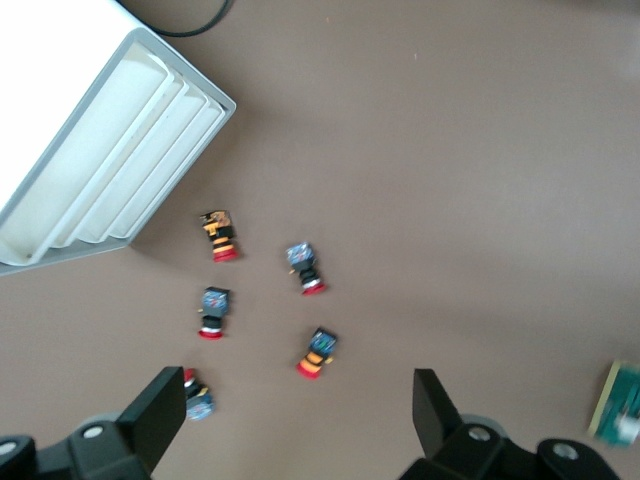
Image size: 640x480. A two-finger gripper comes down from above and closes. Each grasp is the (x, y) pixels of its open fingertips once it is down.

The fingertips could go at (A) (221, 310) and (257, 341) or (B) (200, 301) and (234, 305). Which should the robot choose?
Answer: B

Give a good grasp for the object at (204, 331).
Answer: [[199, 309], [233, 315]]

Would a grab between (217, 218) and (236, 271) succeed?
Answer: No

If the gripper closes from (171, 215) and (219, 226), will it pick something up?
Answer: No

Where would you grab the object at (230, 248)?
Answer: [[207, 240], [238, 229]]

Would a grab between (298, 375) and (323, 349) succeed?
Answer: No

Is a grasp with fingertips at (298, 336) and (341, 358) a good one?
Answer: Yes

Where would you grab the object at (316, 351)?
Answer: [[302, 343], [333, 359]]

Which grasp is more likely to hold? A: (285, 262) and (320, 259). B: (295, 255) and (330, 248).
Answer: A

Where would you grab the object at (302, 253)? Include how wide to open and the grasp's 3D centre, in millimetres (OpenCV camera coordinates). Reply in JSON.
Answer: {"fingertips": [[290, 273], [321, 261]], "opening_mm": 52, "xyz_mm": [-26, 36, 603]}

